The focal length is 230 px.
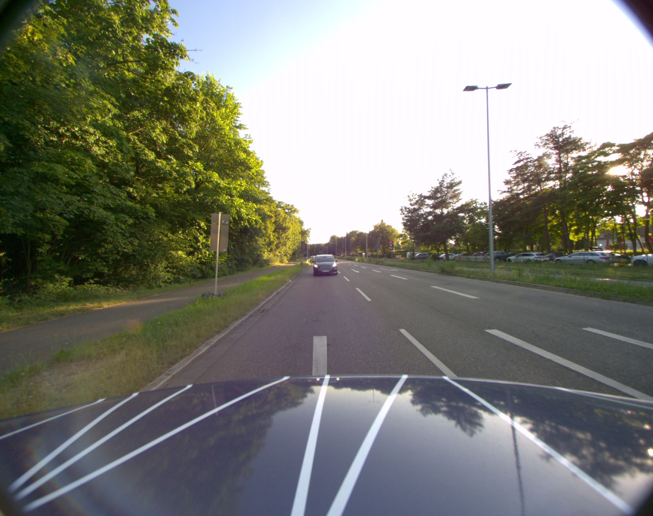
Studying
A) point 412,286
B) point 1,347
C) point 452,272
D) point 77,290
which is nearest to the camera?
point 1,347

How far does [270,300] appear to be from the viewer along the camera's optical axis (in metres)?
8.69

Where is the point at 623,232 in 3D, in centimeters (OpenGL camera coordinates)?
(3796, 365, -2941)

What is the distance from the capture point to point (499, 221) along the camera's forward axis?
4538 cm

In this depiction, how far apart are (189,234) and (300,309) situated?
8780 mm

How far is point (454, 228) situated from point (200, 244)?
113 ft

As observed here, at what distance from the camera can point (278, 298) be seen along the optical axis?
9389 millimetres

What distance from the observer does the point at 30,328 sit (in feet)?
16.6

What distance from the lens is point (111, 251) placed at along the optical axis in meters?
8.77

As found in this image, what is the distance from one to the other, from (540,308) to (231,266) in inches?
734

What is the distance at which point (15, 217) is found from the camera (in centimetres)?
558

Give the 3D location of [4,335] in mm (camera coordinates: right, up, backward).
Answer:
(-6582, -1526, -4670)

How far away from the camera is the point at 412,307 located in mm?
7067

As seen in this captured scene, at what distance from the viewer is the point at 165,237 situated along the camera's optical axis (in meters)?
12.6

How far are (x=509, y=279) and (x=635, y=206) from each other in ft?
107

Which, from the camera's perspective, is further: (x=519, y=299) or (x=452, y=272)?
(x=452, y=272)

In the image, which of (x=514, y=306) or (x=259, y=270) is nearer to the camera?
(x=514, y=306)

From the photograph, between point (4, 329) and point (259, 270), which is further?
point (259, 270)

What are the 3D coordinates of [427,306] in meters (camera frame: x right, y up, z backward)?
(3.06, -1.41, -7.04)

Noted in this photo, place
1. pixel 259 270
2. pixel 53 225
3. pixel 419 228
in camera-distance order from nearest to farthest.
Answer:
pixel 53 225, pixel 259 270, pixel 419 228

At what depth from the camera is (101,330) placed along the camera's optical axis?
5159 millimetres

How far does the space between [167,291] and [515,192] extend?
197 feet

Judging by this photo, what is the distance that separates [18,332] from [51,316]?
987 millimetres
